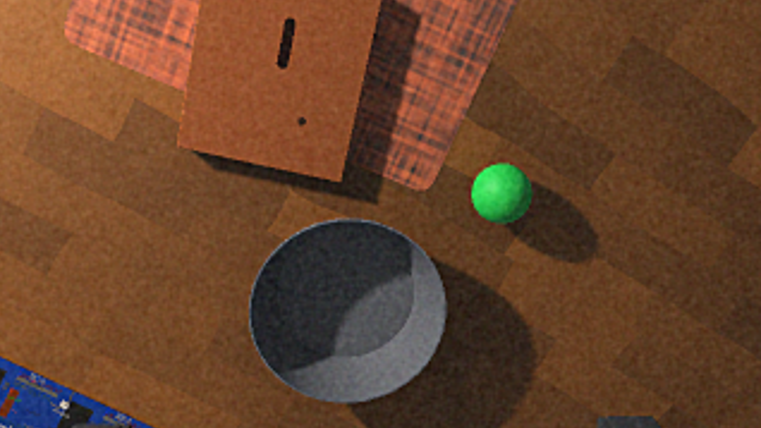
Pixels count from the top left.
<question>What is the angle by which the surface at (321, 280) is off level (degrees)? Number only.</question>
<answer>0</answer>
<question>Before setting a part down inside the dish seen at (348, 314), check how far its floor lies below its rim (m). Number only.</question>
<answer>0.038</answer>
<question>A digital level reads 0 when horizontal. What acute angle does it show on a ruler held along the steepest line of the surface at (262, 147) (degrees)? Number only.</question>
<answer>0</answer>
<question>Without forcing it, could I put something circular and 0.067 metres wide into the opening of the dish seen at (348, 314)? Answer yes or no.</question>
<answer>Yes.</answer>
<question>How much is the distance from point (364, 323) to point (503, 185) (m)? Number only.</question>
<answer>0.141</answer>
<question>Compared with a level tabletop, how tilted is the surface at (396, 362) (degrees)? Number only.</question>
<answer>67</answer>
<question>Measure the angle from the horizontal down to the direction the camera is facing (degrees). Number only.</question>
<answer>75</answer>
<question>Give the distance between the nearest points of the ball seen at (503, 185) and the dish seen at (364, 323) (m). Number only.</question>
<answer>0.046</answer>
